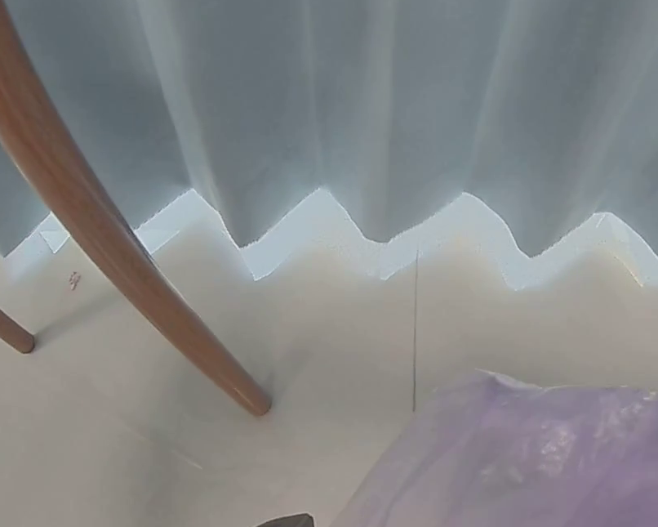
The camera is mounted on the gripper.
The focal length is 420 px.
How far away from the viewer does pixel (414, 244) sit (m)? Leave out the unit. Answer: 0.575
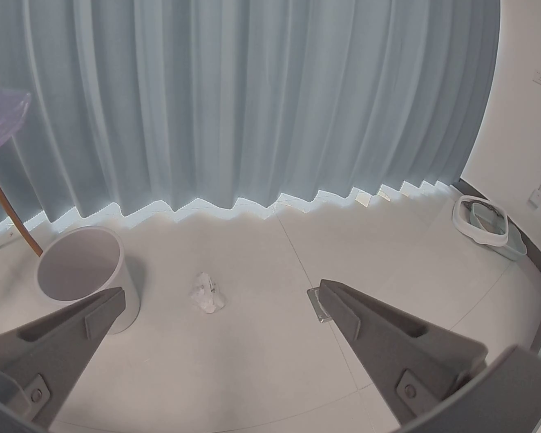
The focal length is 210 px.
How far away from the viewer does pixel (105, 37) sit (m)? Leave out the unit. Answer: 0.351
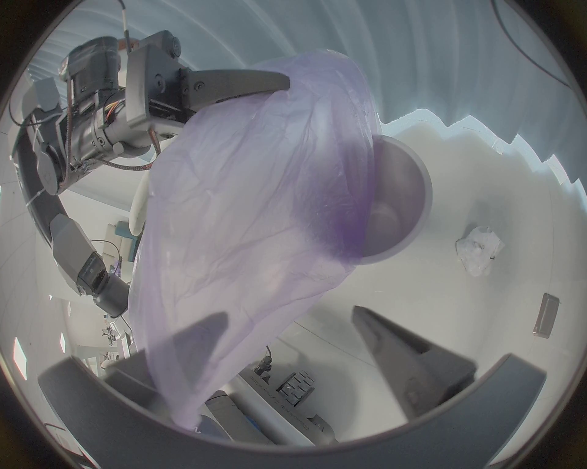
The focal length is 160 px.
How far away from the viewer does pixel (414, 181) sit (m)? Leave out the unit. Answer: 0.201
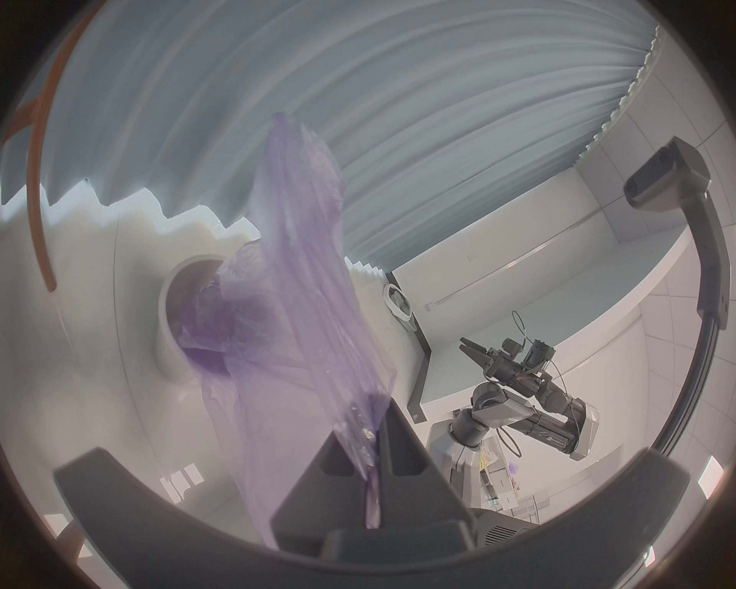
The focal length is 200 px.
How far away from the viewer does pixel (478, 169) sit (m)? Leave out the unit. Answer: 0.961
